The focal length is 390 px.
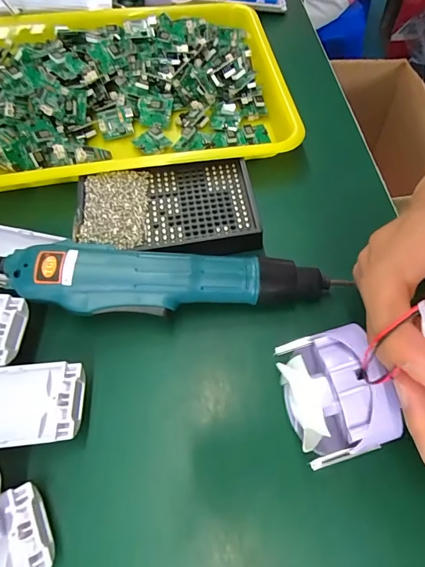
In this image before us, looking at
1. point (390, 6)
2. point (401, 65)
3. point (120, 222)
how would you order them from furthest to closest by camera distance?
point (390, 6), point (401, 65), point (120, 222)

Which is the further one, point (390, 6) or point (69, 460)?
point (390, 6)

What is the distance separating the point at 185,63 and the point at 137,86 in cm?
5.4

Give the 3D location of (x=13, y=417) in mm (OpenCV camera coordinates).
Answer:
(-111, 73, 247)

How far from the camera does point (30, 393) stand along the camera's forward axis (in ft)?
0.820

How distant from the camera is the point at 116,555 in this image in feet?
0.747

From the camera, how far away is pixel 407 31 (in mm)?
1364

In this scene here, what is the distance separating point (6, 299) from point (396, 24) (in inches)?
68.75

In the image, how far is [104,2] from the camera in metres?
0.431

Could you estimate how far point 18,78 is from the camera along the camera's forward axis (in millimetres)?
337

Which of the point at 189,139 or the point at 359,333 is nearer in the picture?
the point at 359,333

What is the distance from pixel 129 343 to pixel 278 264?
116mm

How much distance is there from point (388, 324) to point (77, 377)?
180 millimetres

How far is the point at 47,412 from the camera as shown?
244mm

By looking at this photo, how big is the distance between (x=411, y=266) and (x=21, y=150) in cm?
31.4

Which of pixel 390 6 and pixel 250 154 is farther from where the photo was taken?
pixel 390 6

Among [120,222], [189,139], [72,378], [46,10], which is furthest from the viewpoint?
[46,10]

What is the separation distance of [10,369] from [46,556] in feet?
0.314

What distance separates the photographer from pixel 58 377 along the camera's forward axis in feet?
0.806

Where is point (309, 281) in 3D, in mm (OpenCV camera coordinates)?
(71, -4, 269)

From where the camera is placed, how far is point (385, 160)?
3.213 ft

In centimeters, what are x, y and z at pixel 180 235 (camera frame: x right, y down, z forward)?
(-2.3, -4.0, 30.1)

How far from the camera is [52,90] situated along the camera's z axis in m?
0.342
